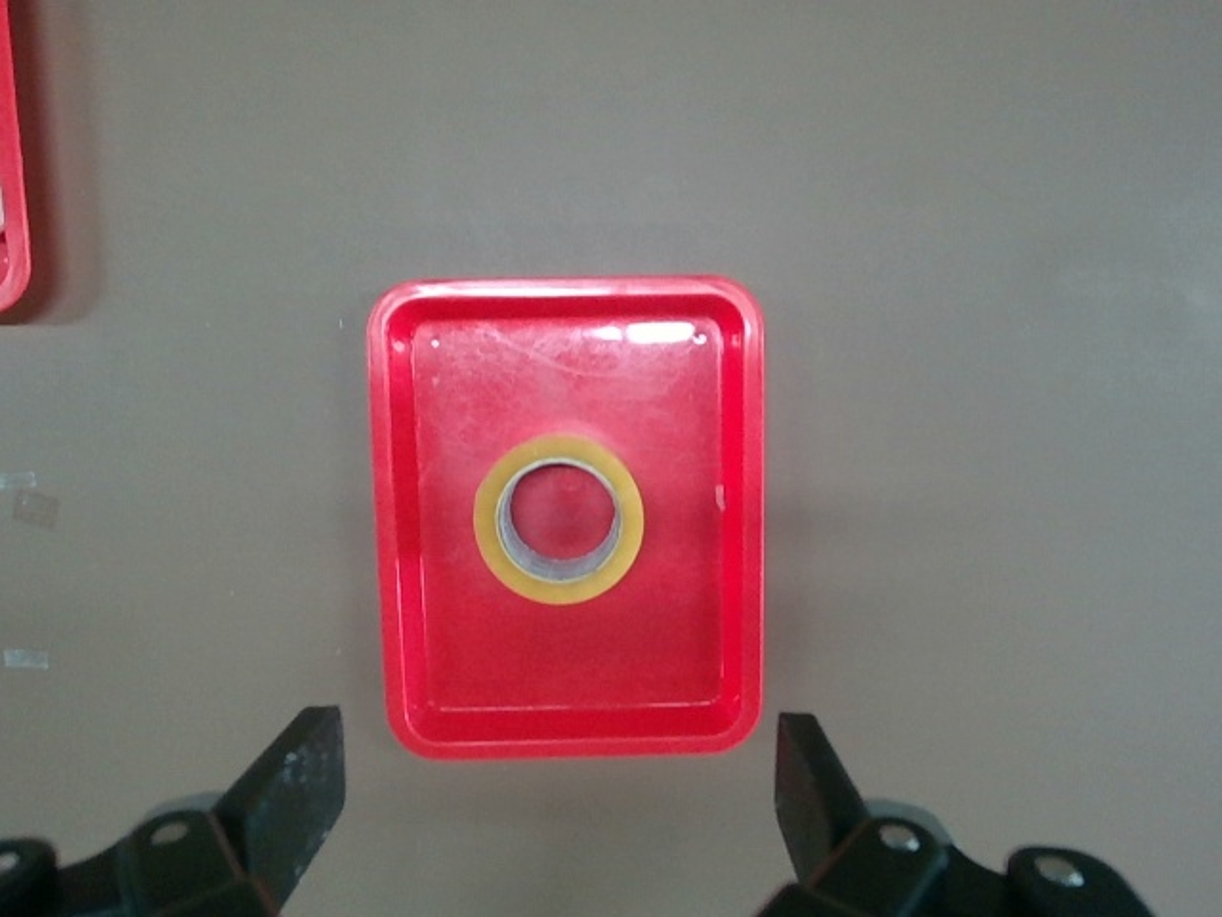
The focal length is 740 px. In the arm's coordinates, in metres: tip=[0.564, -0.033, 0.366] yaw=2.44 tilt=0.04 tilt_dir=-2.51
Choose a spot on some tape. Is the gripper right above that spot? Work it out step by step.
Tape: pixel (558, 583)
Going straight down, the gripper lands at: (590, 507)
Error right in the picture ~ -0.021 m
Error up in the picture ~ -0.044 m
Picture right, in the arm's axes = (cos(yaw), sin(yaw)) = (cos(2.44), sin(2.44)) = (-0.764, 0.645)
Picture up, in the arm's axes = (-sin(yaw), cos(yaw)) = (-0.645, -0.764)
Move = error right * picture right + error up * picture up = -0.021 * (-0.764, 0.645) + (-0.044) * (-0.645, -0.764) = (0.044, 0.020) m
Target = tip + move = (0.564, -0.033) + (0.044, 0.020) = (0.608, -0.013) m
Distance to move = sqrt(0.044**2 + 0.020**2) = 0.048 m
Lined up (within 0.02 m)? 0.048 >= 0.02, so no
